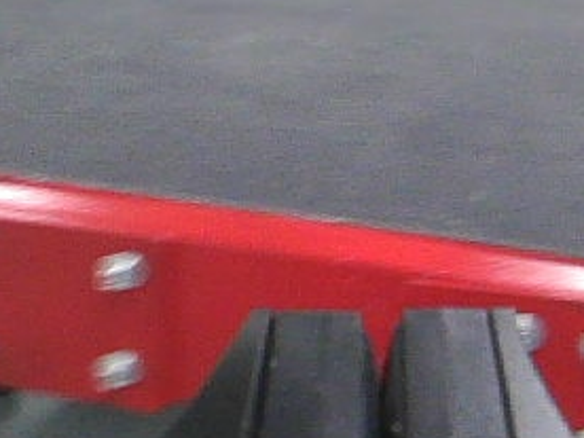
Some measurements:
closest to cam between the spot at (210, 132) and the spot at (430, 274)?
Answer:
the spot at (430, 274)
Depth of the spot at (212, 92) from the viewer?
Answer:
63.7 centimetres
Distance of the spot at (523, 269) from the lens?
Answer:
43.5 centimetres
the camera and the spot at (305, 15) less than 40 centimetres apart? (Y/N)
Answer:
N
